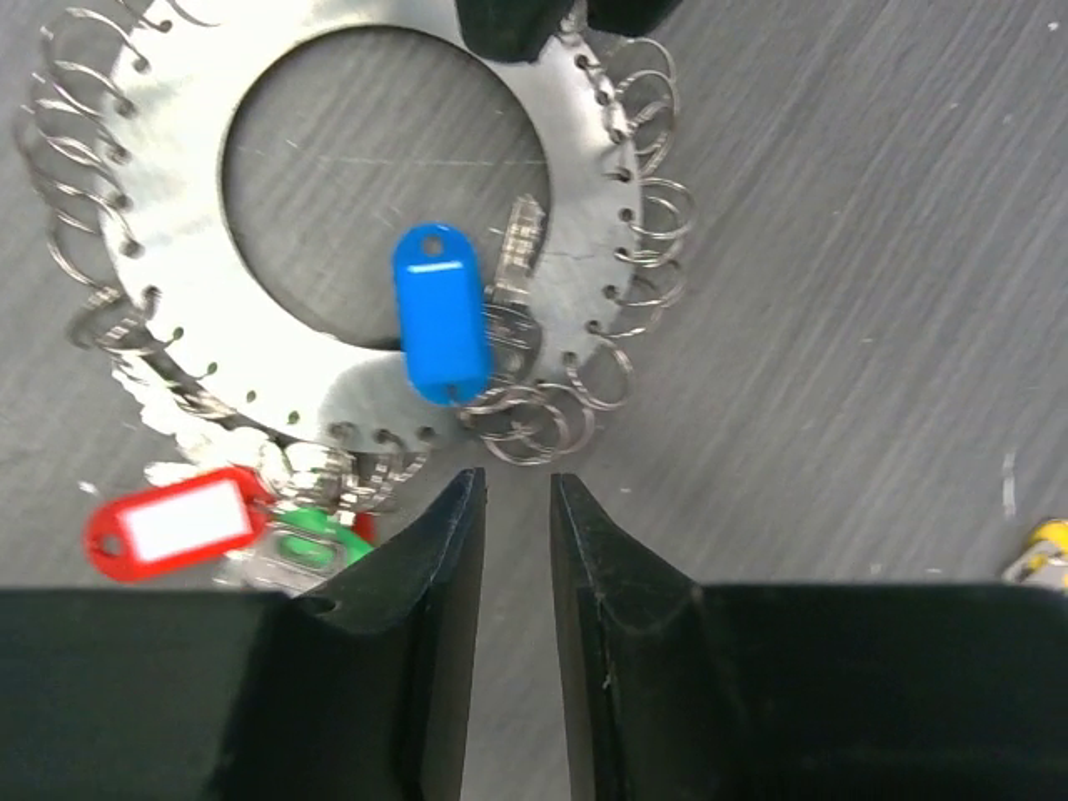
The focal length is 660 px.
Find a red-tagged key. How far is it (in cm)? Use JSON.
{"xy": [154, 533], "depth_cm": 16.7}
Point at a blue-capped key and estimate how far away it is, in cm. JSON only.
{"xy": [436, 262], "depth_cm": 17.2}
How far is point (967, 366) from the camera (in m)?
0.23
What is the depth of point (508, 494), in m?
0.19
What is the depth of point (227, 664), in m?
0.03
